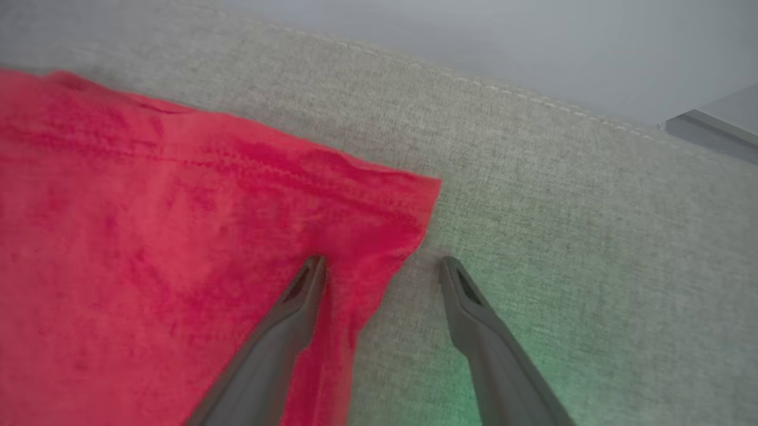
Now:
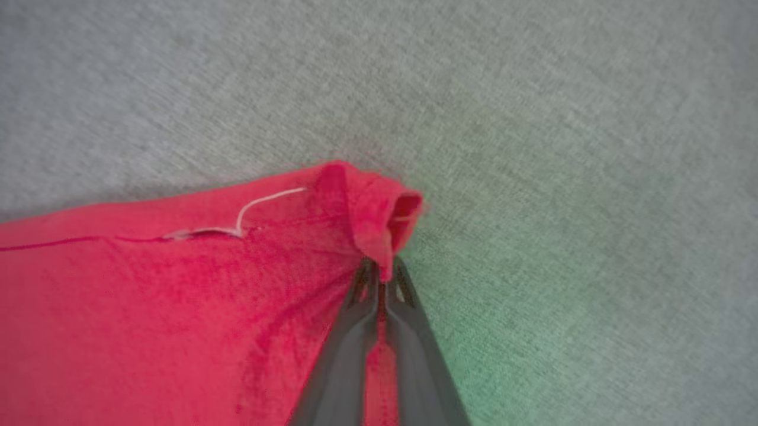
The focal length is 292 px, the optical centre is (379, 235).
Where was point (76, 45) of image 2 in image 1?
out of view
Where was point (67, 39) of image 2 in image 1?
out of view
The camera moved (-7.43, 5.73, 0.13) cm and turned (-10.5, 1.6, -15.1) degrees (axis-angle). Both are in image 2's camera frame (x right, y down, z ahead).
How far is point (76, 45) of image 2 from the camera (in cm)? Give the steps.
Match in image 1: out of view, so can't triangulate
Estimated depth ≈ 8.6 cm
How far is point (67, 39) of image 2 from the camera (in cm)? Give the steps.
Match in image 1: out of view, so can't triangulate
Estimated depth ≈ 8.5 cm
